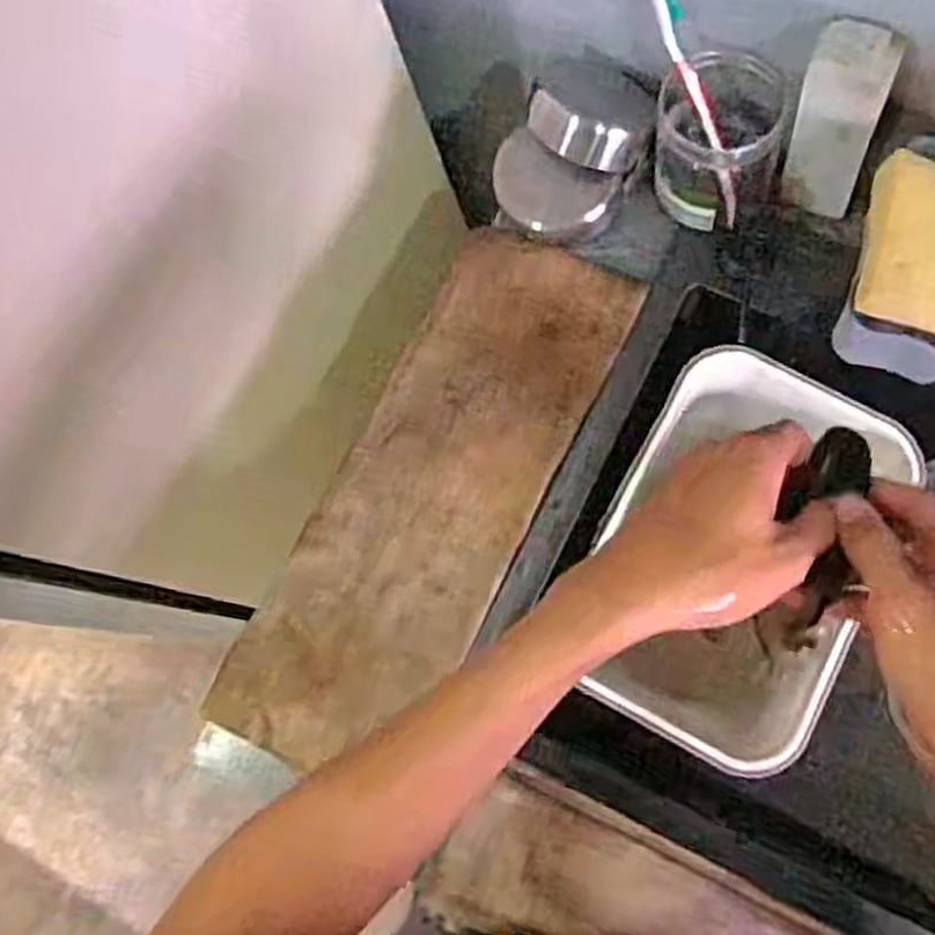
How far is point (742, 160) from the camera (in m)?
0.620
